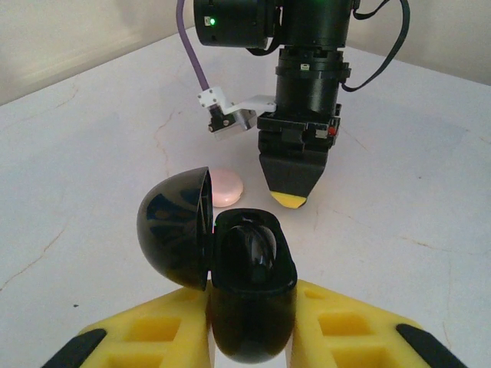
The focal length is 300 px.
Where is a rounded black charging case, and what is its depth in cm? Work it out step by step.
Location: (244, 252)
Edge pixels: (164, 181), (289, 335)
Apparent size = sqrt((289 - 164)^2 + (335 - 181)^2) = 198 px
Real size: about 4.9 cm
Distance from the camera = focal length * real size / apparent size = 300 * 4.9 / 198 = 7.4 cm
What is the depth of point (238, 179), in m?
0.333
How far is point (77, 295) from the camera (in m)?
0.255
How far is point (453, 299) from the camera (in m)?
0.262
